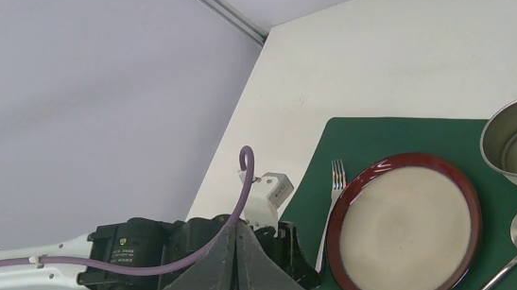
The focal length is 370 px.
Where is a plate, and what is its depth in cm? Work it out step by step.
Position in the image: (402, 240)
Opposite edges: (328, 227), (480, 227)
Size in pixels = 480 - 328 = 152 px
True size ≈ 19.5 cm
Depth = focal length · true size / size in pixels = 370 · 19.5 / 152 = 47.5 cm
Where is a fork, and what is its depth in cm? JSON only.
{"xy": [338, 176], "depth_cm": 57.4}
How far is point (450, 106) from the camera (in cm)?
47.1
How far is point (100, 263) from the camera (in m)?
0.363
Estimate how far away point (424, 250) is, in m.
0.416
